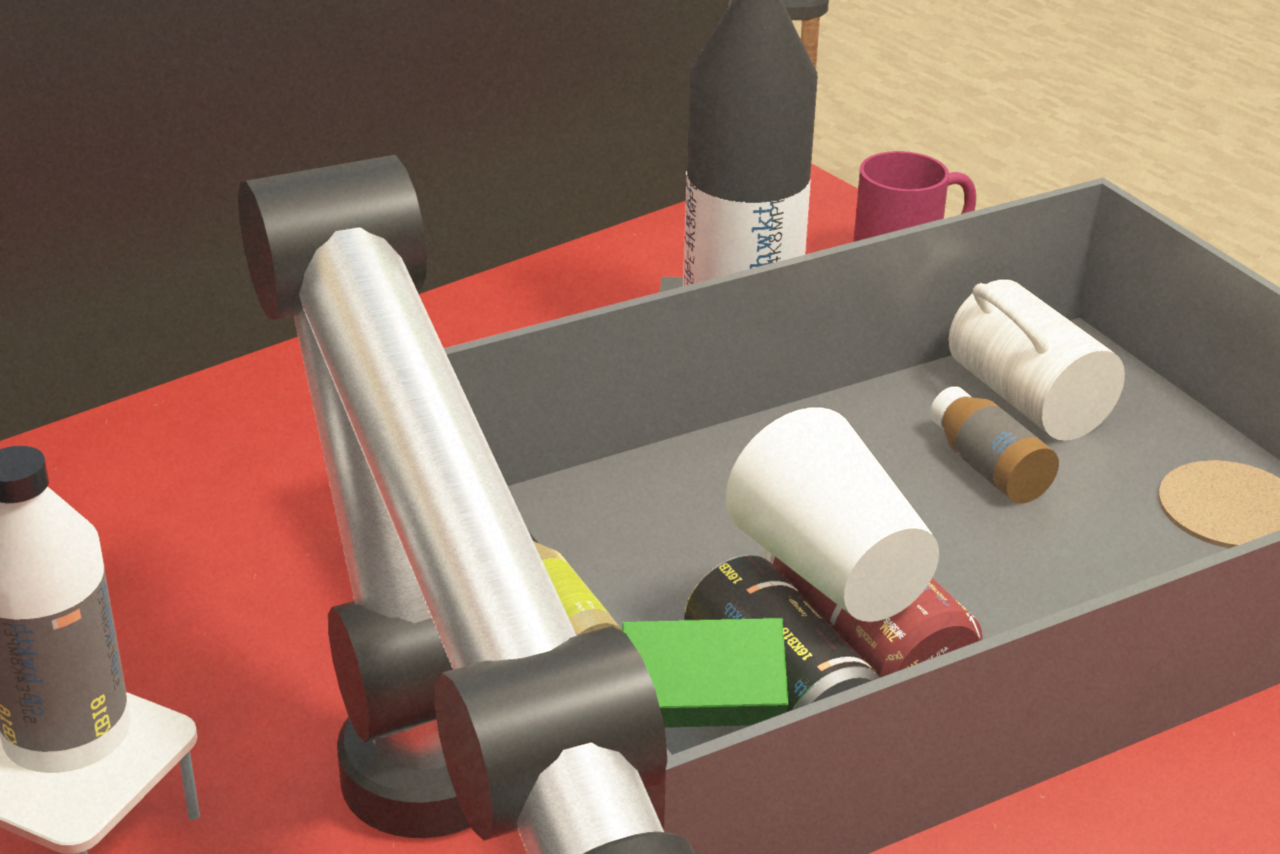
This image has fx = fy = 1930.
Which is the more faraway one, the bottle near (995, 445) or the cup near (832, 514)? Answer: The bottle.
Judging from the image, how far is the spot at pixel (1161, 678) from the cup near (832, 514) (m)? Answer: About 0.22 m.
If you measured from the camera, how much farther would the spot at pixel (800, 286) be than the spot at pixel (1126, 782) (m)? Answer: About 0.26 m.
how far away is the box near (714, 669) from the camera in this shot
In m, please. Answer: About 1.04 m.
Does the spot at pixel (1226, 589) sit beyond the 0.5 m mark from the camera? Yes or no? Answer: Yes.
